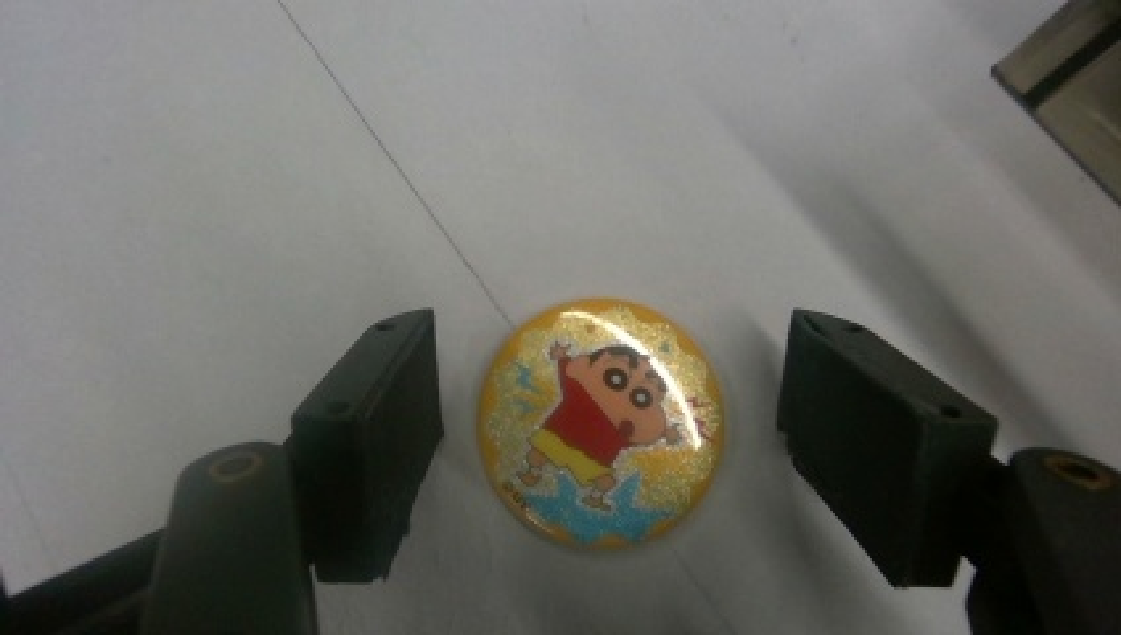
Tell me how wide the round badge is.
Answer: 0.043 m
Please tell me the depth of the round badge as seen from the camera.
Answer: 0.101 m
